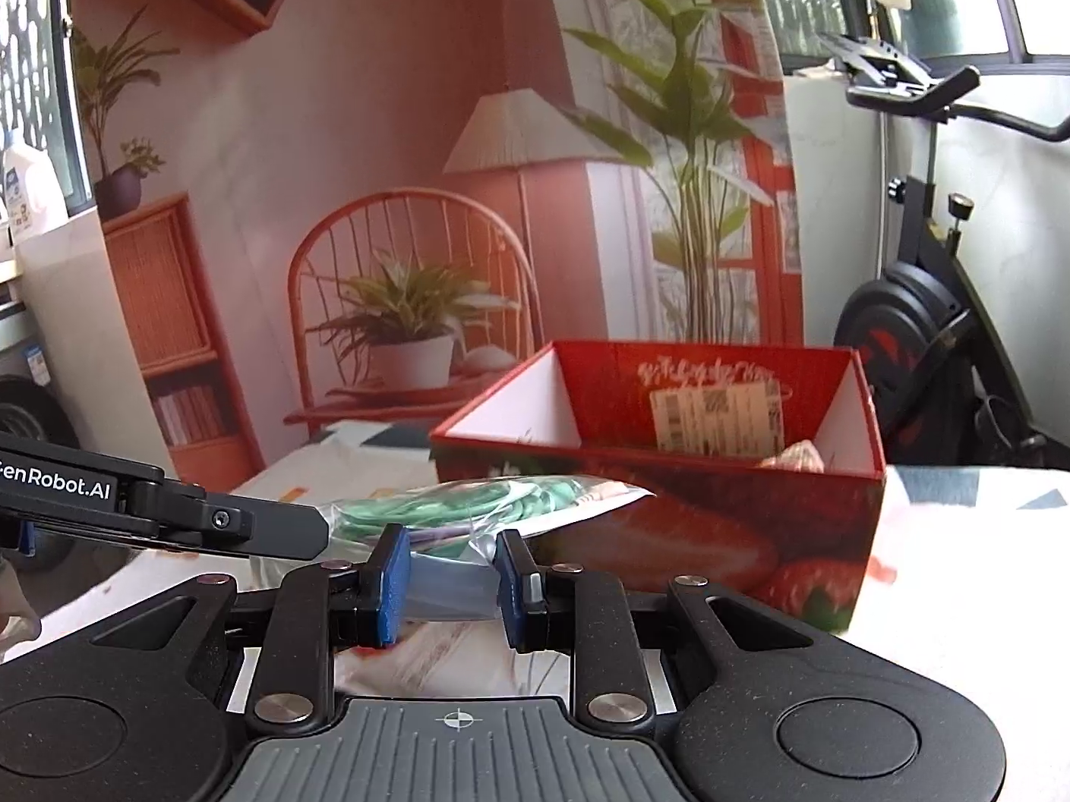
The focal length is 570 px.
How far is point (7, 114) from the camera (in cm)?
122.8
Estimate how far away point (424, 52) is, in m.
0.76
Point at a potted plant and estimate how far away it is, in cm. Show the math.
Pixel: (408, 312)
Edge pixels: (379, 377), (445, 265)
Size in pixels = √((445 - 379)² + (377 - 265)²) = 130 px
True size ≈ 22.3 cm
Depth = focal length × true size / size in pixels = 570 × 22.3 / 130 = 97.8 cm
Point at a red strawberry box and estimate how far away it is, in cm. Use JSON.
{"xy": [775, 534], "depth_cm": 28.5}
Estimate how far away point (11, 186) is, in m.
1.12
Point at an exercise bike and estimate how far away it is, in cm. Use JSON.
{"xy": [910, 332], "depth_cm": 82.5}
